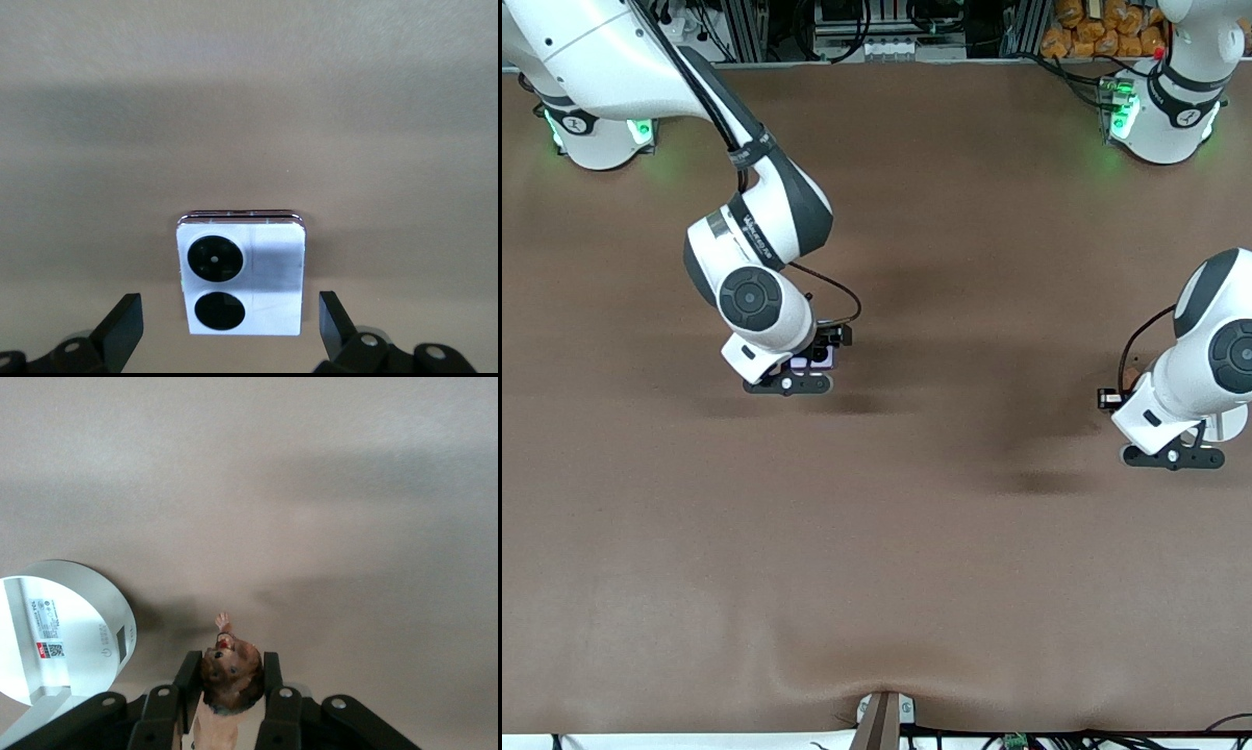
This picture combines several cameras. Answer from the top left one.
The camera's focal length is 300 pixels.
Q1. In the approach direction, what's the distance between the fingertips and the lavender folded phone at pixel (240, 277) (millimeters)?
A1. around 13 millimeters

